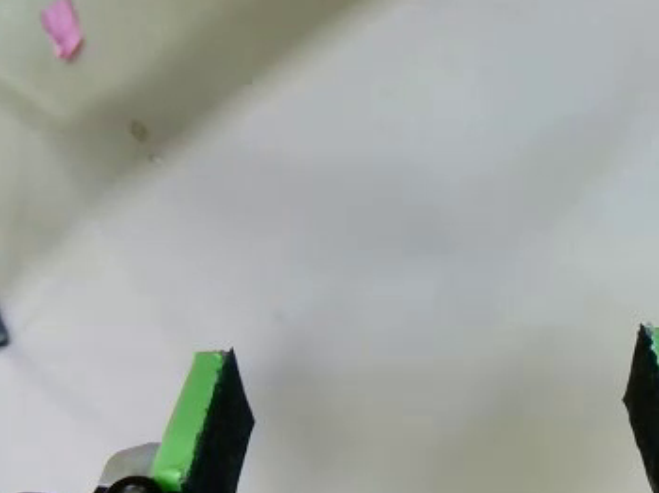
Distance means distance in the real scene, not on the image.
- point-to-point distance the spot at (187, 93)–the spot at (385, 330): 11.8 cm.
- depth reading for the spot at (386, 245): 24.0 cm.
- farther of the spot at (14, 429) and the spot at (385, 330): The spot at (14, 429).
